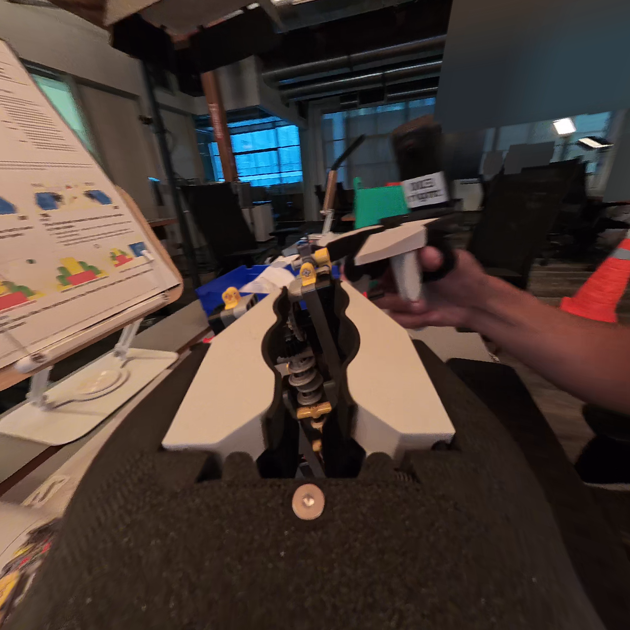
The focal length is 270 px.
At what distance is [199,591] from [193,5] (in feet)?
2.917

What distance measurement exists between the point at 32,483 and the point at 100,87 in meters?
5.341

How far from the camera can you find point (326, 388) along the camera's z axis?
0.159 meters

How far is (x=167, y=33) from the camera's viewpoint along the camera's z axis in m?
0.638

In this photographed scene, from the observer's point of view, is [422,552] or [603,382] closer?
[422,552]

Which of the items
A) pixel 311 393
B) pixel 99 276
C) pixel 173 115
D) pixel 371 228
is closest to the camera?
pixel 311 393

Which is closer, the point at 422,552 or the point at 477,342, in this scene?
the point at 422,552

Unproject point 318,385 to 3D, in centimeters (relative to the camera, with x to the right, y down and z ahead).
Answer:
(0.2, 4.2, 16.3)

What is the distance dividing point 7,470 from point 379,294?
0.497 meters

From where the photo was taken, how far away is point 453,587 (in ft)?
0.134

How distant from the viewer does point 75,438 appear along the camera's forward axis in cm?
37.5

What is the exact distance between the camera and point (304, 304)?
0.153 meters

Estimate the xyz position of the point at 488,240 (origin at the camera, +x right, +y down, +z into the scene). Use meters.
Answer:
(0.766, -0.330, 1.196)

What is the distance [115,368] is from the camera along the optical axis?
0.520 meters

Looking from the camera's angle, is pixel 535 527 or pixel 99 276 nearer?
pixel 535 527

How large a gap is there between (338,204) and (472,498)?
4385mm

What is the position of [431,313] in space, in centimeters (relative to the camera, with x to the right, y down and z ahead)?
(12.7, -0.2, 29.6)

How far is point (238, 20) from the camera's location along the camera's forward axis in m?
0.610

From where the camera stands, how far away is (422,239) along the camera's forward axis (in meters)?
0.198

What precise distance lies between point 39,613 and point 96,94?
5538 millimetres

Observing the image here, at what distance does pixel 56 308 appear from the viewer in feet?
1.164

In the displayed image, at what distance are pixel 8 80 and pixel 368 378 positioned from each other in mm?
674

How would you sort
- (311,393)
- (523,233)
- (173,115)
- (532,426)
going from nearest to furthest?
(311,393) → (532,426) → (523,233) → (173,115)
